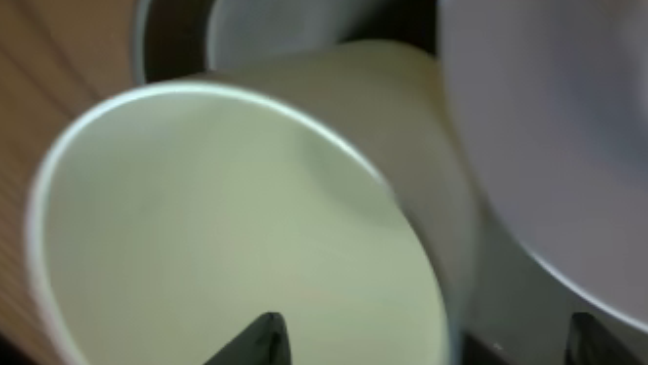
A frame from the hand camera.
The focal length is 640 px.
<question>How far into the scene is the spot at pixel (x=63, y=221), counting from the camera?</question>
<answer>About 0.121 metres</answer>
<question>What's the 3D distance the spot at pixel (x=555, y=34) to the spot at pixel (x=399, y=106)?</question>
<answer>About 0.051 metres</answer>
<question>closest to cam between the spot at pixel (x=84, y=92) and the spot at pixel (x=399, y=106)?</question>
<answer>The spot at pixel (x=399, y=106)</answer>
<question>How far away from the viewer does the spot at pixel (x=479, y=334) sit?</question>
<answer>About 0.188 metres</answer>
<question>Where along the depth axis is the spot at pixel (x=555, y=34), counting from the camera?</question>
<answer>About 0.139 metres</answer>
<question>Give me the depth of the spot at pixel (x=539, y=55).</question>
<answer>About 0.137 metres</answer>
